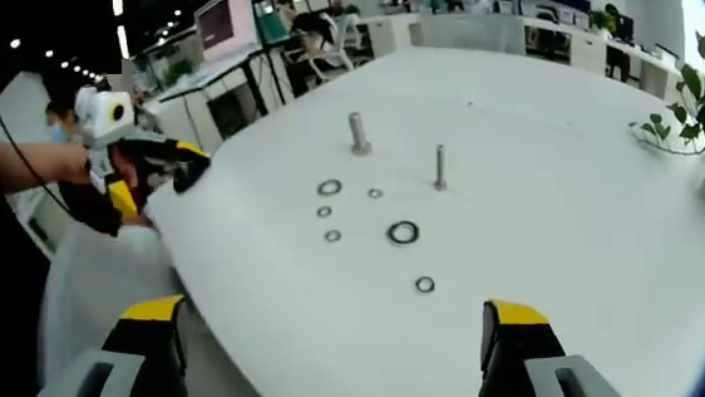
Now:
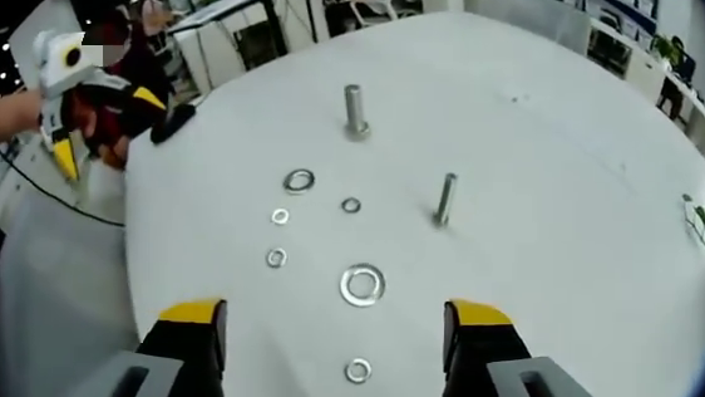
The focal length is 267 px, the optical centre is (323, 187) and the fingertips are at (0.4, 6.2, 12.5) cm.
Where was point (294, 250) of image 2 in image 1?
[344, 228]
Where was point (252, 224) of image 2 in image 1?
[304, 222]
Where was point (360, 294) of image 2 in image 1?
[403, 239]
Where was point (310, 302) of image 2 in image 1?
[369, 255]
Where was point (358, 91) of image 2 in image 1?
[358, 116]
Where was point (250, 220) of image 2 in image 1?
[300, 220]
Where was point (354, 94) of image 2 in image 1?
[356, 119]
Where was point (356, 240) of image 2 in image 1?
[388, 211]
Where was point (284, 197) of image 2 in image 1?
[322, 199]
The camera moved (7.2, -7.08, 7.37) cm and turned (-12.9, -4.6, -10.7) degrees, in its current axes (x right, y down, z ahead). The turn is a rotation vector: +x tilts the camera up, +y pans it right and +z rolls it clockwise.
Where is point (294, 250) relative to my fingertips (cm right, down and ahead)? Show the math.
Same point in image 1: (344, 228)
Lens distortion: small
With the camera's turn undone = (344, 228) rotated by (12.9, 4.6, 10.7) degrees = (363, 173)
Parallax in y = 173 - 250 = -77 px
Pixels from centre = 173 - 187 = -14 px
Depth = (focal length * move down - pixels from centre * move ahead) / parallax = (267 * (-7.08) - (-14) * 7.37) / (-77) = (-1890.36 - (-103.18)) / (-77) = -1787.18 / (-77) = 23.2 cm
Right of the camera = (x - centre x) * depth / focal length = (294 - 323) * 23.2 / 267 = -2.5 cm
Down from the camera = (y - centre y) * depth / focal length = (250 - 187) * 23.2 / 267 = 5.5 cm
From the fingertips = (right, down, depth) - fingertips = (-2.5, 5.5, 23.2) - (0.4, 6.2, 12.5) = (-2.9, -0.7, 10.7) cm
Between the fingers? no
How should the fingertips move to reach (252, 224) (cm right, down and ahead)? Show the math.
Same point in image 1: (304, 222)
Lens distortion: small
With the camera's turn undone = (304, 222) rotated by (12.9, 4.6, 10.7) degrees = (325, 160)
Parallax in x = 325 - 252 = 73 px
Pixels from centre = 325 - 323 = 2 px
Depth = (focal length * move right - pixels from centre * move ahead) / parallax = (267 * 7.2 - 2 * 7.37) / 73 = (1922.4 - 14.74) / 73 = 1907.66 / 73 = 26.1 cm
Right of the camera = (x - centre x) * depth / focal length = (252 - 323) * 26.1 / 267 = -6.9 cm
Down from the camera = (y - centre y) * depth / focal length = (224 - 187) * 26.1 / 267 = 3.6 cm
From the fingertips = (right, down, depth) - fingertips = (-6.9, 3.6, 26.1) - (0.4, 6.2, 12.5) = (-7.3, -2.6, 13.6) cm
Between the fingers? no
